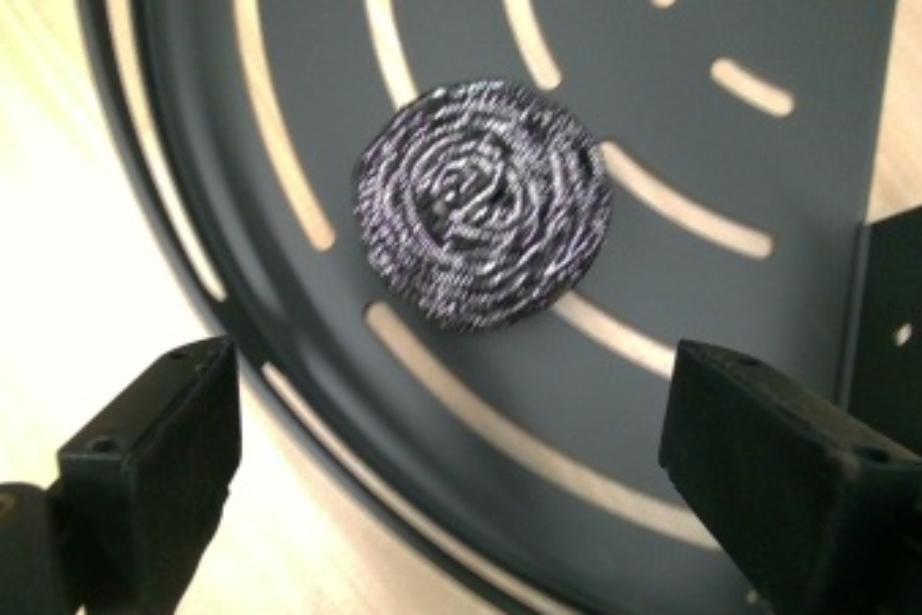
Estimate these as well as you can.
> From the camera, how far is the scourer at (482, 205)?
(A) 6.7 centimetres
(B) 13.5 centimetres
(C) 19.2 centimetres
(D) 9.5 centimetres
B
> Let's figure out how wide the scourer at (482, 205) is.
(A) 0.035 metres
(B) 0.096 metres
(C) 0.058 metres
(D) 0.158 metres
C
